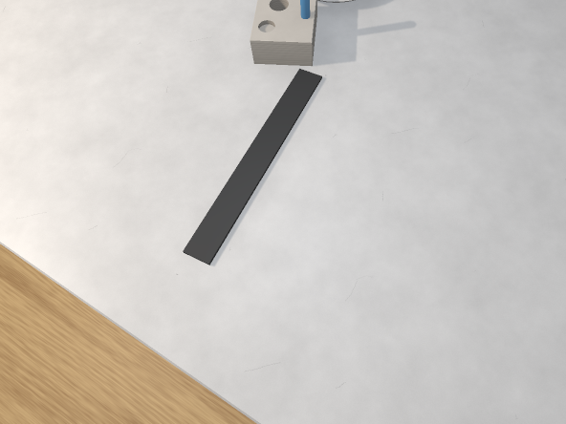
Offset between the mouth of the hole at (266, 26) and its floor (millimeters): 7
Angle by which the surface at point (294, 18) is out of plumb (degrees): 90
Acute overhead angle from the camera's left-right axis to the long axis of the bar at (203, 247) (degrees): 63
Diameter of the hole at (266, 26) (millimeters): 22
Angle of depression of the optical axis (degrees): 65
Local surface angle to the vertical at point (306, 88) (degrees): 90
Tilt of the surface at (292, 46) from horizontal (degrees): 88
